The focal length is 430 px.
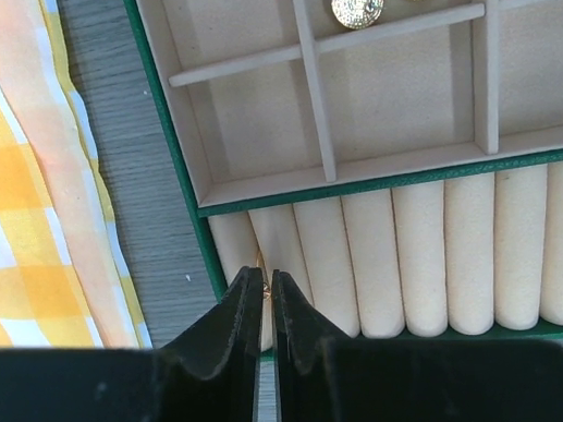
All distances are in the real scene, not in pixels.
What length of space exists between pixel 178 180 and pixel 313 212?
0.056 metres

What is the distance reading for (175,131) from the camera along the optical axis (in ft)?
0.482

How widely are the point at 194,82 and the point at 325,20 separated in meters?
0.049

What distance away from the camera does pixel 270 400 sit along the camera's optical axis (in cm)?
20.8

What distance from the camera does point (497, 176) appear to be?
136mm

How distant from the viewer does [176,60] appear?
0.491 ft

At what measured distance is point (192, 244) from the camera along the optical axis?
0.586 feet

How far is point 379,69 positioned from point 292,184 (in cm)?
4.8

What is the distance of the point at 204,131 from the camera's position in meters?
0.159

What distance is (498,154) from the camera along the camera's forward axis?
0.130 meters

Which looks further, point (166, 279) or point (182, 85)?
point (166, 279)

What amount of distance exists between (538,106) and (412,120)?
1.57 inches

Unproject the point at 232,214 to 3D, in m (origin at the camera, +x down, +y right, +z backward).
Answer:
(0.001, -0.018, -0.158)

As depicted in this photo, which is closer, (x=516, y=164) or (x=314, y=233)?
(x=516, y=164)

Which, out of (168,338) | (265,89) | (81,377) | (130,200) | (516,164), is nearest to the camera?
(81,377)

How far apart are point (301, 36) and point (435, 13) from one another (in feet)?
0.130

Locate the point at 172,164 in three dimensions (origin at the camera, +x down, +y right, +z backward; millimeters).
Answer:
(-18, -42, -166)

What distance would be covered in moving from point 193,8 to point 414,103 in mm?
80

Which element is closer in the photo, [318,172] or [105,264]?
[318,172]

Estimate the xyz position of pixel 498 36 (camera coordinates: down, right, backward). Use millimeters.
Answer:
(-51, 63, -127)

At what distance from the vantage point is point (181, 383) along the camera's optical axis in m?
0.037

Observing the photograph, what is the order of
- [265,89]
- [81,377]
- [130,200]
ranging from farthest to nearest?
[130,200], [265,89], [81,377]

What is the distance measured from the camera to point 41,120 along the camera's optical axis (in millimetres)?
160
